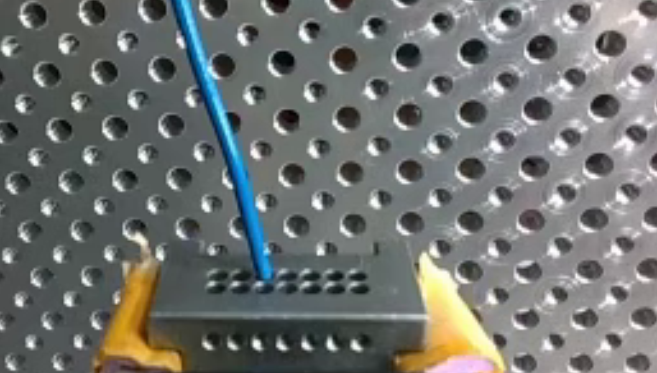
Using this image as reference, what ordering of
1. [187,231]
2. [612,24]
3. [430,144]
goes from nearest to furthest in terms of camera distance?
[612,24] < [430,144] < [187,231]

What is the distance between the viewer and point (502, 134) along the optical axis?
25.9cm

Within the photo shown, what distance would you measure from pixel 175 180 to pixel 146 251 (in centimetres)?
3.0

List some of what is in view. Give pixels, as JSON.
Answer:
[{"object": "connector", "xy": [287, 302]}, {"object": "blue cable", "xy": [205, 72]}]

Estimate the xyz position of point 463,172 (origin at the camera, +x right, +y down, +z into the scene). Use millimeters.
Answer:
(46, -5, 266)

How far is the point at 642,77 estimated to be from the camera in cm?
24.8

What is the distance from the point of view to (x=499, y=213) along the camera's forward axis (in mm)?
269

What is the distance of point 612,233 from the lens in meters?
0.27

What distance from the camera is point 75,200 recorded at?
276mm

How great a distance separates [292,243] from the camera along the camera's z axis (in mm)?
279

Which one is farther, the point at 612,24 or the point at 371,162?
the point at 371,162

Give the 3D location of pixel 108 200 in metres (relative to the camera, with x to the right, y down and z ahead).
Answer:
(-0.081, 0.005, 0.279)

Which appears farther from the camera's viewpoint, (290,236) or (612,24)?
(290,236)

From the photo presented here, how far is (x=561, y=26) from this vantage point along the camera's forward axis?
0.789 feet

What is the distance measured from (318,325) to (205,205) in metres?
0.17

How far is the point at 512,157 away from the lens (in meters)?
0.26

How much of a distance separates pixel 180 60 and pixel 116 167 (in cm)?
4.8

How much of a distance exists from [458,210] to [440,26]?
0.06 metres
